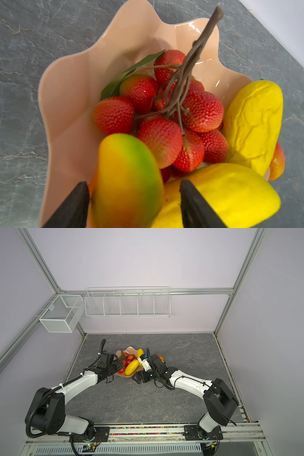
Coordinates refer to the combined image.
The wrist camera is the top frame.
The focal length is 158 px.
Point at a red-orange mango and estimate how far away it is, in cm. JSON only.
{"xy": [125, 187], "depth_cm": 7.7}
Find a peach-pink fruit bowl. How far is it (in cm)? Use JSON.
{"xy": [69, 99], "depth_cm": 12.2}
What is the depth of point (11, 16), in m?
0.159
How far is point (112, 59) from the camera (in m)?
0.155
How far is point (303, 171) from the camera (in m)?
0.364
